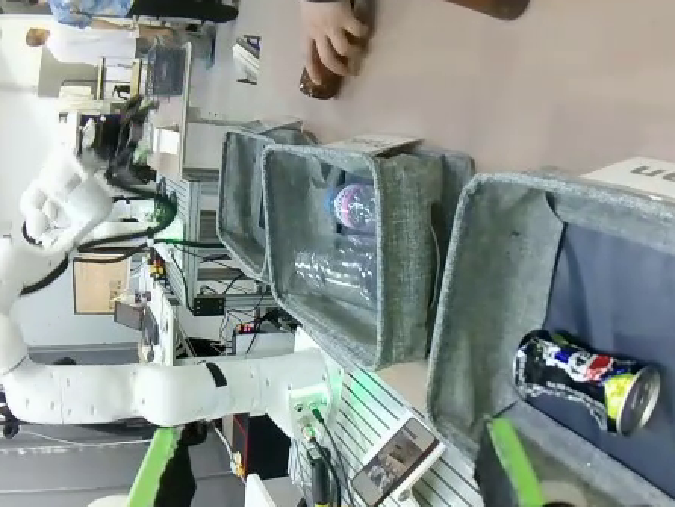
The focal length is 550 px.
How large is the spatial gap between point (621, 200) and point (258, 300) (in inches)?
99.73

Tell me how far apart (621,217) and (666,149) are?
0.06 m

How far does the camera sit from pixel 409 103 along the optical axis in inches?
24.44

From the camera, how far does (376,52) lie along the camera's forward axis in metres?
0.69

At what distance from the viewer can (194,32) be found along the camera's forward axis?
462.5cm

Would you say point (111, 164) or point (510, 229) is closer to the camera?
point (510, 229)

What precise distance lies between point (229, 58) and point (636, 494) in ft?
13.83

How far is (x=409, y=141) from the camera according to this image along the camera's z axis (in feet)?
1.94

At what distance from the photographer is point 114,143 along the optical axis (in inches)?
39.64

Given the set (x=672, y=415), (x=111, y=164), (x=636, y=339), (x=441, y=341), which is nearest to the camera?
(x=672, y=415)

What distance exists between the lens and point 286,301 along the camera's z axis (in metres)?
0.74

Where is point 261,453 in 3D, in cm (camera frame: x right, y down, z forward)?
(-33.5, 87.8, 228.2)

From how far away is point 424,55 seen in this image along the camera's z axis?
1.939 ft

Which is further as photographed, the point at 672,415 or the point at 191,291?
the point at 191,291

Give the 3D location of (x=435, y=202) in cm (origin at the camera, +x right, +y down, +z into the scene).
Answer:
(9.3, -5.0, 51.6)

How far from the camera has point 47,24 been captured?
491.2 cm

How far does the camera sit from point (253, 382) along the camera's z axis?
105.5 centimetres

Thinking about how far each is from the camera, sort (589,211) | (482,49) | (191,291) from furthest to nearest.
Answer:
(191,291) → (482,49) → (589,211)

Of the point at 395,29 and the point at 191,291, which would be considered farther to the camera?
the point at 191,291

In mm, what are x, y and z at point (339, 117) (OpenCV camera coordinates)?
(4, -199, 781)

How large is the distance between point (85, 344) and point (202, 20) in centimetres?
353.1

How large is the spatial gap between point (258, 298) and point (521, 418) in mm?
2364

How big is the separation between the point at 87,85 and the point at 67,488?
4.06 metres
